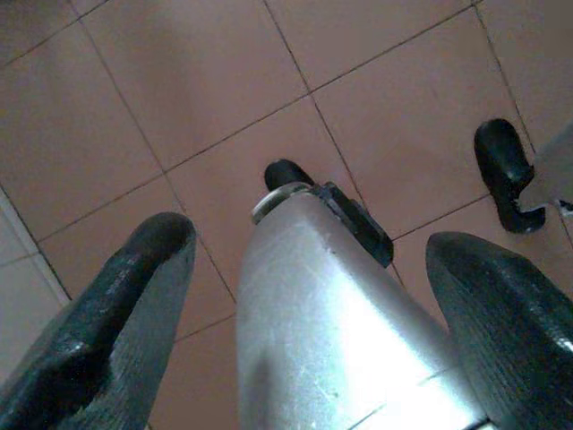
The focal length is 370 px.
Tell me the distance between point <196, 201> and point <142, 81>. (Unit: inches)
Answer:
It's about 9 inches.
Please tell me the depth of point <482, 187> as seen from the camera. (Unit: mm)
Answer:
About 603 millimetres from the camera.
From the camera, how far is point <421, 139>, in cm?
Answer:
I'd say 60 centimetres.
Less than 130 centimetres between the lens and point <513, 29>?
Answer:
yes
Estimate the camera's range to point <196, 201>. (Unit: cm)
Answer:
It's about 64 centimetres away.
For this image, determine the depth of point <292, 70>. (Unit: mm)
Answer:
594 millimetres, roughly.
